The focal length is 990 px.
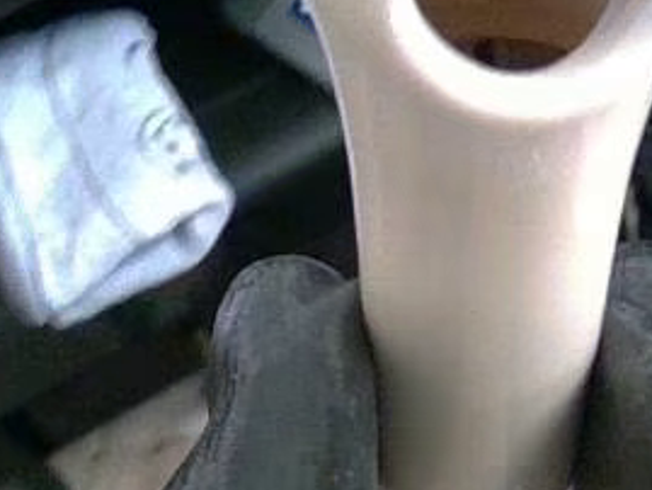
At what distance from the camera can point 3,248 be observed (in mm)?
637

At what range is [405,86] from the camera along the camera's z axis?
6.3cm

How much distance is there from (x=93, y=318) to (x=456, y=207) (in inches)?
24.61

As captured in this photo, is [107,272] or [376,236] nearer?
[376,236]

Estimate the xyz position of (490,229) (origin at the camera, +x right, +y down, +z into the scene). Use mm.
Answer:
(12, -1, 69)

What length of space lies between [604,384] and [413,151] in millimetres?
28

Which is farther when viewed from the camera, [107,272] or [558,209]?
[107,272]

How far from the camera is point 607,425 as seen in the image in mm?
78

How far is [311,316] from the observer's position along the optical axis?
3.22 inches

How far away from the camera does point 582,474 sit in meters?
0.087

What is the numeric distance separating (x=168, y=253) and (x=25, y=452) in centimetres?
54.4

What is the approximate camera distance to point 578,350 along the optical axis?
79mm

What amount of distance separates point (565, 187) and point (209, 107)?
0.661 m

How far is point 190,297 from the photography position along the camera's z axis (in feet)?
2.276

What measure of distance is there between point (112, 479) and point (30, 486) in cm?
8.7

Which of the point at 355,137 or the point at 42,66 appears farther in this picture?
the point at 42,66

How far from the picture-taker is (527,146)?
64 mm

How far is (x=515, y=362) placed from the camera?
0.077 metres

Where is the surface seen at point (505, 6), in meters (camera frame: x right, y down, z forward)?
(0.014, -0.018, 0.073)

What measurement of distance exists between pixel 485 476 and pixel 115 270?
555 millimetres

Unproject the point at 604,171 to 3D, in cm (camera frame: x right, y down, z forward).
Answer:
(1.9, -0.5, 6.7)
